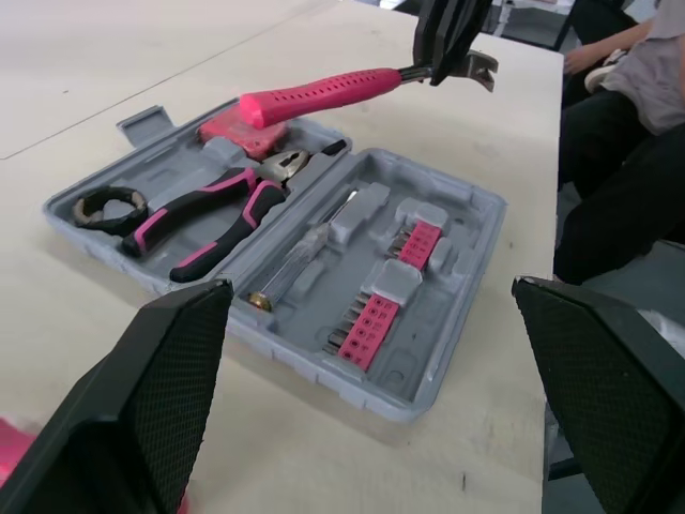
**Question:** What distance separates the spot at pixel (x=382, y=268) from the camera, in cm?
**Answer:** 24.7 centimetres or so.

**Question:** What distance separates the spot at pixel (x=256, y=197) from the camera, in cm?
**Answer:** 27.8 centimetres or so.

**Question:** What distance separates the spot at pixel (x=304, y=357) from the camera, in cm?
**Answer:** 19.5 centimetres or so.

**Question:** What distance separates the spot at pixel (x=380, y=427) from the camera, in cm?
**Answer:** 19.8 centimetres or so.

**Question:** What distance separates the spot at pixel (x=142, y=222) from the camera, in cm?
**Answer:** 25.8 centimetres or so.

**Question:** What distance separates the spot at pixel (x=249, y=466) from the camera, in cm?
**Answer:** 18.0 centimetres or so.

